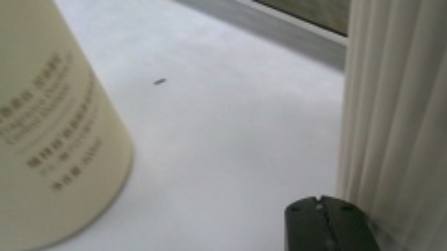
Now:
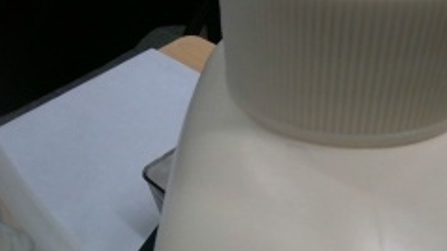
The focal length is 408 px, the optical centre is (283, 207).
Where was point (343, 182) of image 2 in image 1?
out of view
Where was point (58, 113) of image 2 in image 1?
out of view
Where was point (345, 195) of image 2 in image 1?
out of view
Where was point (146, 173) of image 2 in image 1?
out of view
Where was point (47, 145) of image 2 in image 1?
out of view
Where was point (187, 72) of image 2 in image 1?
out of view
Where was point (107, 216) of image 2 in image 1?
out of view
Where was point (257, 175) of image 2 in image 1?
out of view
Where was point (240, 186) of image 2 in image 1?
out of view
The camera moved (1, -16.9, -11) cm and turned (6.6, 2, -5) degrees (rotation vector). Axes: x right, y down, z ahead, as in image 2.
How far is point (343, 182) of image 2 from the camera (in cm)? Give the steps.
Match in image 1: out of view, so can't triangulate
Depth ≈ 6.9 cm
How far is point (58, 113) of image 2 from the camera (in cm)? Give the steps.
Match in image 1: out of view, so can't triangulate
Depth ≈ 50.2 cm
